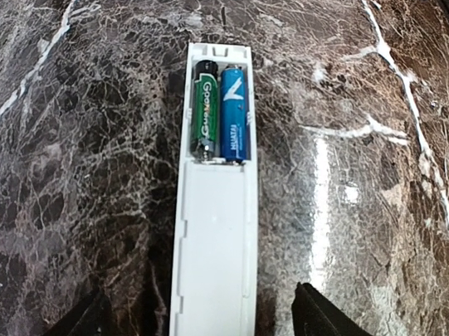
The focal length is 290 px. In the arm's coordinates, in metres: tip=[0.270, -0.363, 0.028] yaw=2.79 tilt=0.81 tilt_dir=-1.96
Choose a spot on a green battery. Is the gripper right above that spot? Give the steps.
Green battery: at (204, 137)
Spot straight below the gripper: (203, 302)
Offset right in the picture: about 0.001 m
Offset up in the picture: about 0.060 m
Picture right, in the arm's axes = (cos(yaw), sin(yaw)) = (cos(2.79), sin(2.79)) = (-0.939, 0.344)
Picture up, in the arm's axes = (-sin(yaw), cos(yaw)) = (-0.344, -0.939)
Move = offset right * picture right + offset up * picture up = 0.001 * (-0.939, 0.344) + 0.060 * (-0.344, -0.939) = (-0.022, -0.056) m
Target = tip + move = (0.270, -0.363) + (-0.022, -0.056) = (0.248, -0.419) m
Length of the move = sqrt((-0.022)^2 + (-0.056)^2) = 0.060 m
Lined up (within 0.02 m)? 0.060 >= 0.02, so no
